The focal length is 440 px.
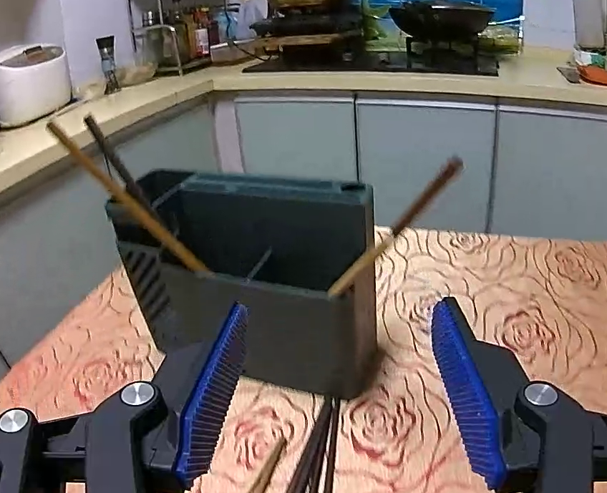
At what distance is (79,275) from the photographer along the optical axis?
89.9cm

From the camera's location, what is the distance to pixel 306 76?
109.8 cm

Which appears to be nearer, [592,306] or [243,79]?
[592,306]

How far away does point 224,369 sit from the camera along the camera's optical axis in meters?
0.103

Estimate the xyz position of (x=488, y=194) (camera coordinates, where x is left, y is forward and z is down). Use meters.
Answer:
(-0.483, 1.079, -0.129)

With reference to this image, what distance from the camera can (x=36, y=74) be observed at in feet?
3.120

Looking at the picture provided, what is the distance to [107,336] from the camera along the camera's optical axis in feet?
1.459

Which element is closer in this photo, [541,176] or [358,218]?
[358,218]

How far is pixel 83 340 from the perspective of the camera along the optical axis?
0.442m

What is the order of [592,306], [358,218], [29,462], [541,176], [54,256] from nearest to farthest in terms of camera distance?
1. [29,462]
2. [358,218]
3. [592,306]
4. [54,256]
5. [541,176]

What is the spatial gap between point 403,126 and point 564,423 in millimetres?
1086

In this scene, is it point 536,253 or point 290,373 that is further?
point 536,253

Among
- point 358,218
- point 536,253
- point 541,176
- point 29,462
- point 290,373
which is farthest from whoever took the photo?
point 541,176

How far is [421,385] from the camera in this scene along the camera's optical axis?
35.6 centimetres

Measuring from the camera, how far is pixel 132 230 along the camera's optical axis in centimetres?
34.5

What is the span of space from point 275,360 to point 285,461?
8.4cm

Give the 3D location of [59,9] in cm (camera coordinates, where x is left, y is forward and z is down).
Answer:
(76.8, 105.1, -69.1)

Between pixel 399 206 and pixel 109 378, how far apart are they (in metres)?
0.965

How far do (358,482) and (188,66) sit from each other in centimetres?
141.2

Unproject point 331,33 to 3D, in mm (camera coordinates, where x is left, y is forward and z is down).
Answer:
(-75, 1170, -615)

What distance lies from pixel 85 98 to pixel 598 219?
150.8 cm

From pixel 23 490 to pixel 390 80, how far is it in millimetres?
1114

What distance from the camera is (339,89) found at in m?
1.096
